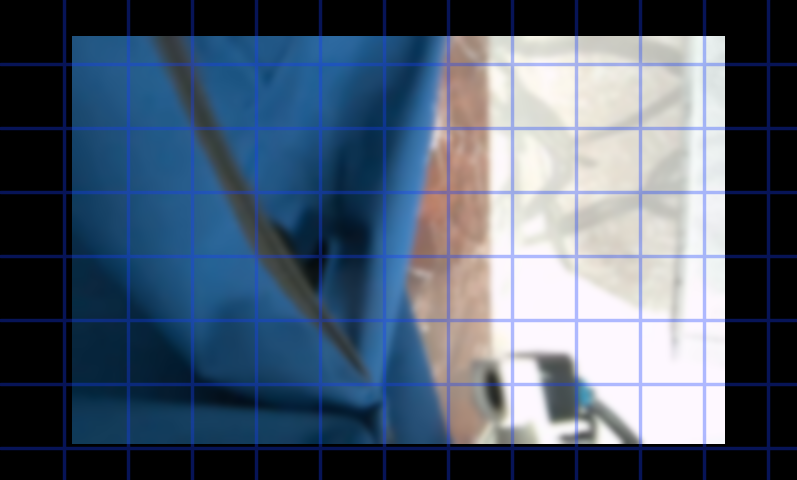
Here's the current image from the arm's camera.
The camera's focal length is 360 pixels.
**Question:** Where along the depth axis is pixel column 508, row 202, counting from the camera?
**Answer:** 0.566 meters

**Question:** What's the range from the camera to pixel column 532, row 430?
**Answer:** 0.176 meters

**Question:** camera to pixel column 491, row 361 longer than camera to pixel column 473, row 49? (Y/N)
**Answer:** N

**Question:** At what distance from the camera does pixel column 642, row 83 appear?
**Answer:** 0.474 meters

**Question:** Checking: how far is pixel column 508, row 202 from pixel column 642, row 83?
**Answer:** 0.207 meters

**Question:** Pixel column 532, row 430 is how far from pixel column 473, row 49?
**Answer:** 0.395 meters

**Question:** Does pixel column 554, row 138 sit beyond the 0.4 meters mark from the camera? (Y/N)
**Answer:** Y

